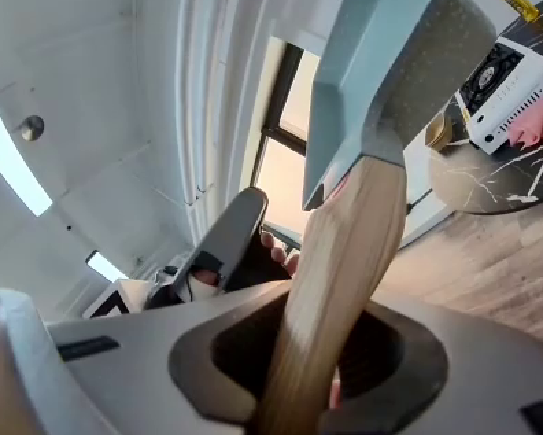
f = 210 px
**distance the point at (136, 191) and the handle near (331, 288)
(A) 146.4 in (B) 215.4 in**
A

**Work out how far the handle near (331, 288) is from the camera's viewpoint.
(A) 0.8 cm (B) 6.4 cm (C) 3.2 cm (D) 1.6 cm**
B

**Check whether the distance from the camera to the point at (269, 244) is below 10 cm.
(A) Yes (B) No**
B

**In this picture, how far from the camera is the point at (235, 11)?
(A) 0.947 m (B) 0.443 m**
A

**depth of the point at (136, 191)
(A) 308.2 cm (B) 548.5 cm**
A

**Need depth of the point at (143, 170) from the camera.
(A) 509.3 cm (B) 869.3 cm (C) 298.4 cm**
C

